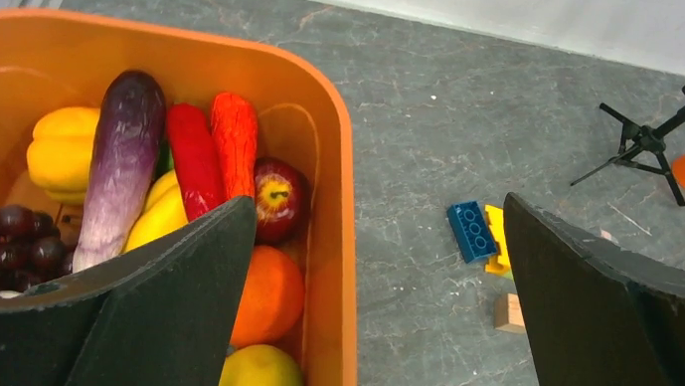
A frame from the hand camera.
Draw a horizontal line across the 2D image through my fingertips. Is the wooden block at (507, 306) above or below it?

Below.

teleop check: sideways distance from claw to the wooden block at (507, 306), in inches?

Right by 4.9 inches.

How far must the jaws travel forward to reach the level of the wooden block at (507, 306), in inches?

Around 2.7 inches.

